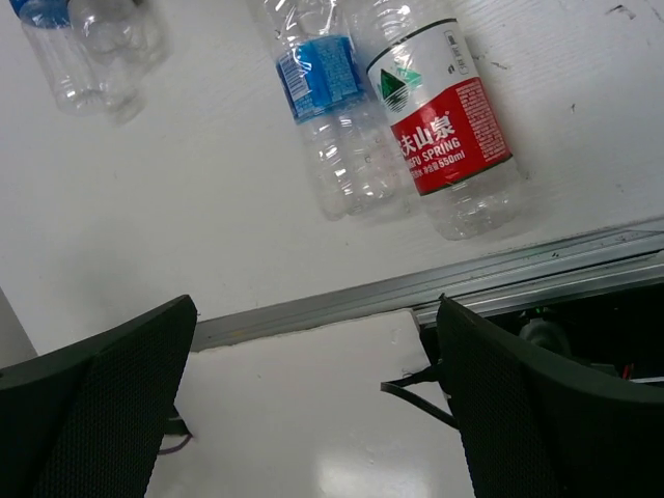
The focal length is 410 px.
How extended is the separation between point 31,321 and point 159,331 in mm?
795

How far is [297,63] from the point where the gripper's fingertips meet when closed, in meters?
0.19

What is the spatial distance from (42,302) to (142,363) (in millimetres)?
730

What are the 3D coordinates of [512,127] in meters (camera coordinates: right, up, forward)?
(0.123, 0.088, 0.276)

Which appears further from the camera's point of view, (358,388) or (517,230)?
(358,388)

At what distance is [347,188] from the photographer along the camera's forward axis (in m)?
0.35

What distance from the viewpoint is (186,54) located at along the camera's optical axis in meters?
0.38

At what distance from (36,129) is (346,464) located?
0.57m

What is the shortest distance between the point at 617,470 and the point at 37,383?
0.308 ft

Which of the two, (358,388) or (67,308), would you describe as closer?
(358,388)

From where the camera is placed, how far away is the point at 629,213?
0.26m

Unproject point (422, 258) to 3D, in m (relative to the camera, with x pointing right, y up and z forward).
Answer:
(0.075, -0.003, 0.339)

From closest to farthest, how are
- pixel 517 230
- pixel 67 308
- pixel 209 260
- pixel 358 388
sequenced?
1. pixel 517 230
2. pixel 358 388
3. pixel 209 260
4. pixel 67 308

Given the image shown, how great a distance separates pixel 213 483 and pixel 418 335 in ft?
1.52

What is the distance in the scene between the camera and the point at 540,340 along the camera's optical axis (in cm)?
26.3

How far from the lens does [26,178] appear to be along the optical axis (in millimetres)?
576

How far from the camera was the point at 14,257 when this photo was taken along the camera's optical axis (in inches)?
26.69

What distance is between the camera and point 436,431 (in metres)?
0.39

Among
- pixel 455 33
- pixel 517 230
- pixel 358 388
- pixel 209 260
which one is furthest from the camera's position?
pixel 209 260

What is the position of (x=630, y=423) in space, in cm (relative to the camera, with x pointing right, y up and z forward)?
(3.7, -2.1, 5.0)

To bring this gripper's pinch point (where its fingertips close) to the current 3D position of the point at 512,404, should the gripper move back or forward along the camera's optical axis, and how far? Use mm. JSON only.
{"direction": "back", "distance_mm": 65}

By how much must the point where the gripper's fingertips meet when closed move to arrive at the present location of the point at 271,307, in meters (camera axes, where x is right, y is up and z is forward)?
(-0.060, -0.040, 0.290)

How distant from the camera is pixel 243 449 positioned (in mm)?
551

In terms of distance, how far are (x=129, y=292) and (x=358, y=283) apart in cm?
35.1

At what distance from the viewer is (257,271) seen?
0.43m

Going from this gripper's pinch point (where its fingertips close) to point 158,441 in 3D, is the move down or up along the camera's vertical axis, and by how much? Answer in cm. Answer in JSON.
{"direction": "down", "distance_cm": 3.8}

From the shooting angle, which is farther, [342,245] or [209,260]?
[209,260]
